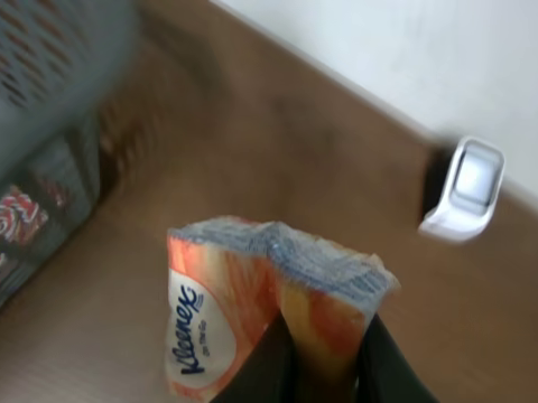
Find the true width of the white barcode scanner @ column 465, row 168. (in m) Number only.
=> 0.109
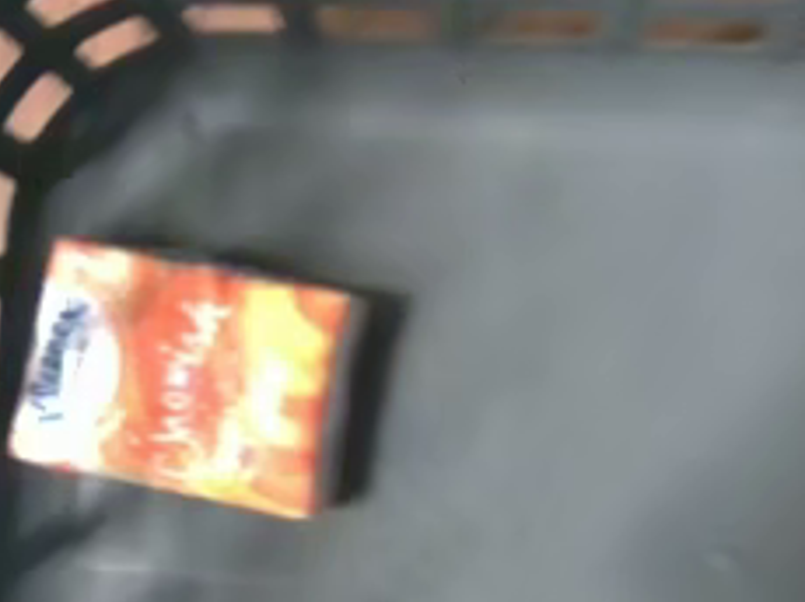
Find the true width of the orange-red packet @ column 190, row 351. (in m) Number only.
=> 0.051
